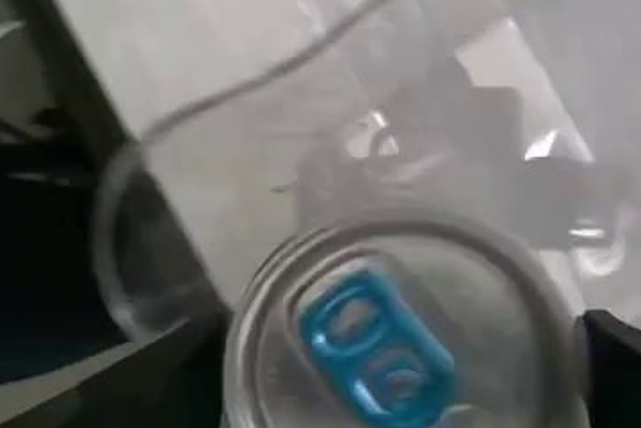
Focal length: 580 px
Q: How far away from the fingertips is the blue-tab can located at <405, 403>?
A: Around 0.016 meters to the blue-tab can located at <405, 403>.
